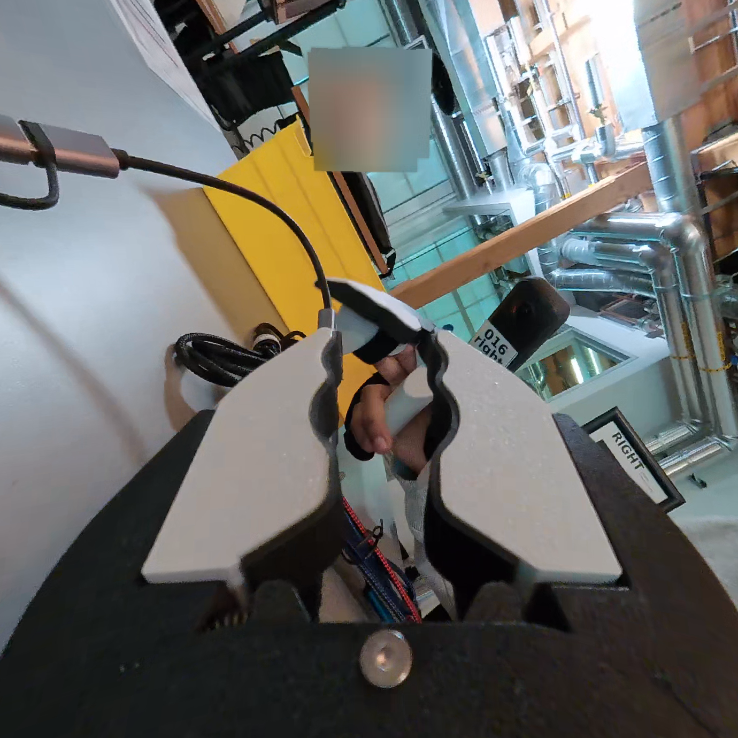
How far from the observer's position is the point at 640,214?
8.661ft

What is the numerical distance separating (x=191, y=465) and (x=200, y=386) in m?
0.135

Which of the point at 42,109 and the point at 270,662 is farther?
the point at 42,109

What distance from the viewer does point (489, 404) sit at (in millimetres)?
93

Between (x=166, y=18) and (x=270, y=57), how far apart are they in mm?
823

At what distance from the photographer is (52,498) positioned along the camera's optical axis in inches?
4.37

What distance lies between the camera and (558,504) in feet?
0.233

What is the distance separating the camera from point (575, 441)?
0.083 metres

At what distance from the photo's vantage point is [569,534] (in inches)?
2.61

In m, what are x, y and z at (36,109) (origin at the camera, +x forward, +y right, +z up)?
(0.192, -0.141, 0.111)

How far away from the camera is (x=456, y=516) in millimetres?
70

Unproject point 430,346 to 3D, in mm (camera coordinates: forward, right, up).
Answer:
(125, 19, 6)

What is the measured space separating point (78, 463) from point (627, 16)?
10.076 feet

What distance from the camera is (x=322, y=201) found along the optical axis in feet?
1.253

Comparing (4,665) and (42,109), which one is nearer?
(4,665)

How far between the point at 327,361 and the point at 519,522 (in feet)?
0.206

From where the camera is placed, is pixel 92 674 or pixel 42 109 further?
pixel 42 109

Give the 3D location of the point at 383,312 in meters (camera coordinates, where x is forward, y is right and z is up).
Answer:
(0.305, 0.012, 0.040)

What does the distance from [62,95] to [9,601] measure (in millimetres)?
236

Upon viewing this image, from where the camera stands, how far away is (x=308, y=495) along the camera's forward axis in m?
0.075
